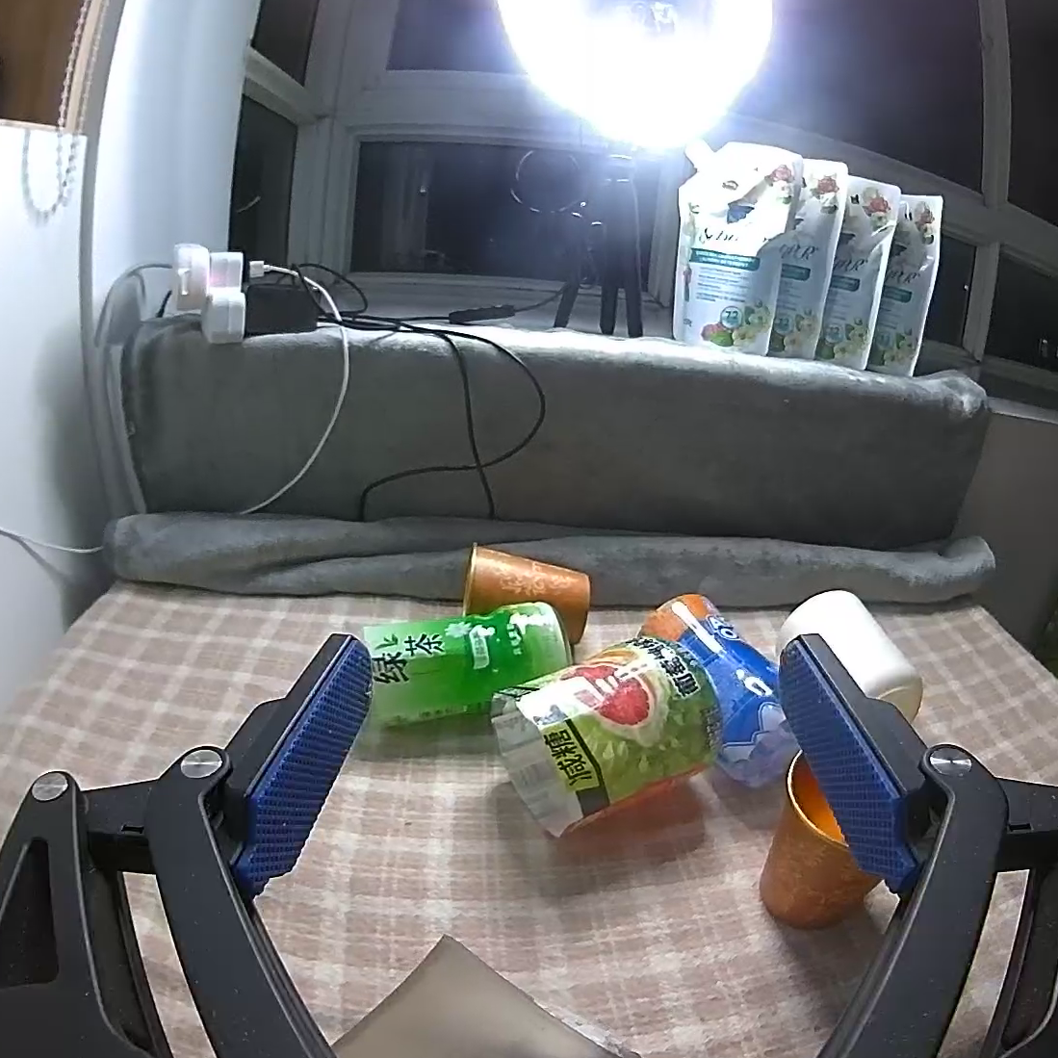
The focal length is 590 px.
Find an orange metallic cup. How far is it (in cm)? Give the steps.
Position in the image: (499, 580)
Opposite edges: (466, 577), (588, 611)
Span in the image = sqrt((588 - 466)^2 + (611 - 577)^2) = 127 px
True span: about 8.4 cm
Depth = focal length * true span / span in the image = 590 * 8.4 / 127 = 39.0 cm
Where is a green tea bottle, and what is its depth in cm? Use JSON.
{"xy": [440, 667], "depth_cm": 30.5}
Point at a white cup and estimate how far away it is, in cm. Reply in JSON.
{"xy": [836, 615], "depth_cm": 35.0}
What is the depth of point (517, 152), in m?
1.05
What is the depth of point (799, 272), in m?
0.55
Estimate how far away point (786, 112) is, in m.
1.04
